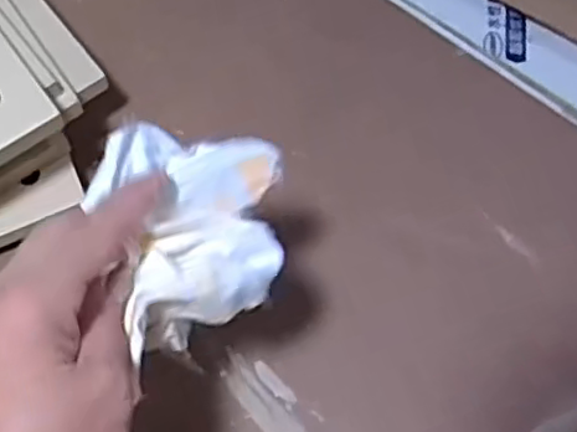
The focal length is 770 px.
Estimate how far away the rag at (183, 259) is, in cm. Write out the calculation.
Opposite edges: (137, 123), (137, 367)
Physical size ≈ 10.4 cm
Apparent size = 367 - 123 = 244 px
Distance = focal length * physical size / apparent size = 770 * 10.4 / 244 = 32.8 cm
